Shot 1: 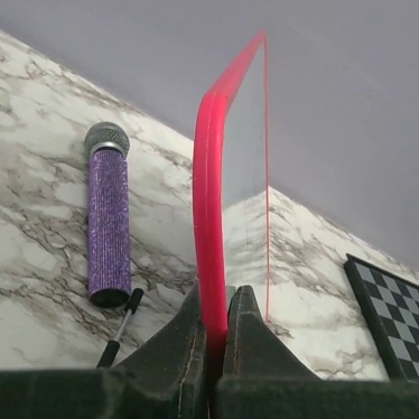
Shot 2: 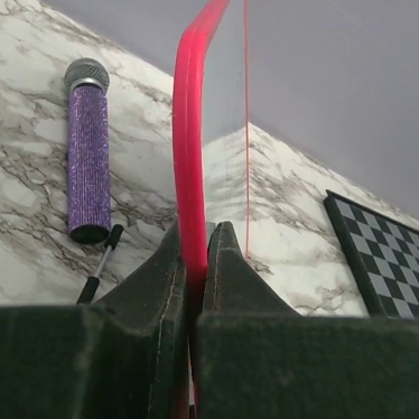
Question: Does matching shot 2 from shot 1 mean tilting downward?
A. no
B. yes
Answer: B.

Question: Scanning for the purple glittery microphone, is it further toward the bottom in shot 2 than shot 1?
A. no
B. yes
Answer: A.

